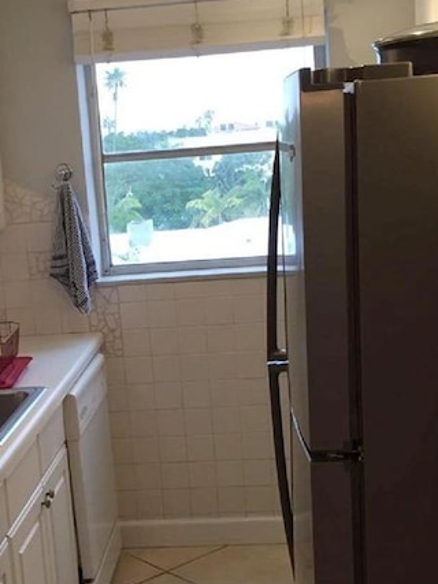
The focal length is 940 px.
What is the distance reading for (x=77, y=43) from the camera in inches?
143

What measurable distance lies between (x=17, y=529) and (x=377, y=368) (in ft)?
4.31

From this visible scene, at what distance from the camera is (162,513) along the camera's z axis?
3.92m

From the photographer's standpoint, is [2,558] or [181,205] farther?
[181,205]

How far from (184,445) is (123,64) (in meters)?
1.58

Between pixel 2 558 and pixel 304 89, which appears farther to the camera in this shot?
pixel 2 558

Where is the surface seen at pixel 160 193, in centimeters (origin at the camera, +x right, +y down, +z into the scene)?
(-24, -41, 391)

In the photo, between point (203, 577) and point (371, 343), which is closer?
point (371, 343)

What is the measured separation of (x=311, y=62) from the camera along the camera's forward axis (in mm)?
3791

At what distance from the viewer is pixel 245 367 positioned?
381 centimetres

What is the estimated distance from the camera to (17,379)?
3081 millimetres

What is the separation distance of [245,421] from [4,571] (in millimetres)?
1710

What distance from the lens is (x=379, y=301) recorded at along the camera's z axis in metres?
1.47

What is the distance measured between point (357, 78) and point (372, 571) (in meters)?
0.79

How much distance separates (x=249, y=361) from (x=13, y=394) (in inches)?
46.4

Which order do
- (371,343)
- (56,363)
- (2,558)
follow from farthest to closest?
(56,363), (2,558), (371,343)

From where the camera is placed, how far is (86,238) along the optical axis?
146 inches

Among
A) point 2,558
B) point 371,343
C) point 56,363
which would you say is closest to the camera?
point 371,343

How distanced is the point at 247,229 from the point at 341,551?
2471 millimetres

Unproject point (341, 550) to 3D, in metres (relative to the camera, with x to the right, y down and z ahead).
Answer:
(0.20, 0.42, 1.53)

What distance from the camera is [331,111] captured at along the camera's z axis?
1.47m

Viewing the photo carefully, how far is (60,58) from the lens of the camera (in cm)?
368

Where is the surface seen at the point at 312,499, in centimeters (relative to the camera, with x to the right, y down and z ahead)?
(15, 34, 153)
